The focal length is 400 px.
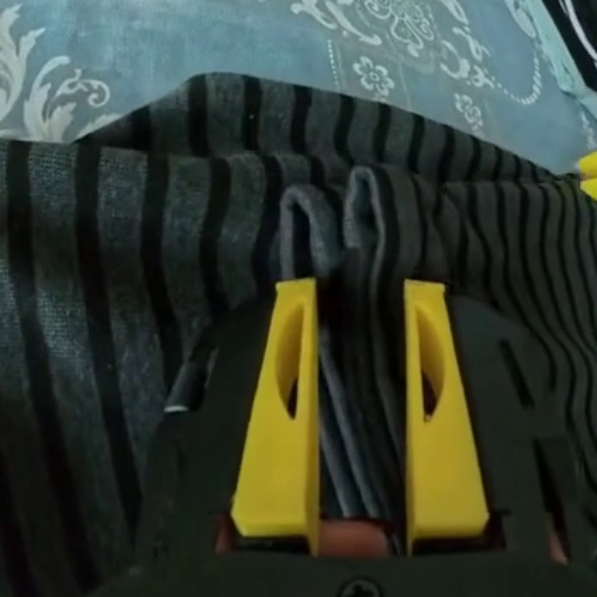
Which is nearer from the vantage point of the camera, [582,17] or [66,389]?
[66,389]

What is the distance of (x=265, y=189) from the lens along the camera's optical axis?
7.46 inches

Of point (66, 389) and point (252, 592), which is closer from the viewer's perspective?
point (252, 592)

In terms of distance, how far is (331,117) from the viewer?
8.71 inches

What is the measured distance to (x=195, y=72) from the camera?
0.23 metres

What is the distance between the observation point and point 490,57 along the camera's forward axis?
40.2 cm

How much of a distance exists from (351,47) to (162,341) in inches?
11.02

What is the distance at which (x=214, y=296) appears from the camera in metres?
0.18

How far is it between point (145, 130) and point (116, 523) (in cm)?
17.6

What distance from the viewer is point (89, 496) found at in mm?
138

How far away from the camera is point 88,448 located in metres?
0.14

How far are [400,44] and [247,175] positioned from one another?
0.846 feet

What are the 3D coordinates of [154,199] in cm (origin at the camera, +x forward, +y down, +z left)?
(16.4, -4.2, 6.3)

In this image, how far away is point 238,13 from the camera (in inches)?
9.78

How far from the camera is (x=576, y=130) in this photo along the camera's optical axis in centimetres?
48.2

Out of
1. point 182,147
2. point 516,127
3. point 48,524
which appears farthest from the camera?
point 516,127

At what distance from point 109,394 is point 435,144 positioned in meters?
0.24

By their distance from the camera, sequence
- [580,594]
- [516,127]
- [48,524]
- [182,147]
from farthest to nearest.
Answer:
[516,127]
[182,147]
[48,524]
[580,594]

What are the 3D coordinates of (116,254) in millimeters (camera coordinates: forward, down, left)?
(159, -18, 77)

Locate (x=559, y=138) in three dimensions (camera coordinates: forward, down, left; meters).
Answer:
(0.443, -0.226, -0.355)

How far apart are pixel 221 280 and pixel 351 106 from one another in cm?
13.5

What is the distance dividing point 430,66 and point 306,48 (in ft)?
0.47

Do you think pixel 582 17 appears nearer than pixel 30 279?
No
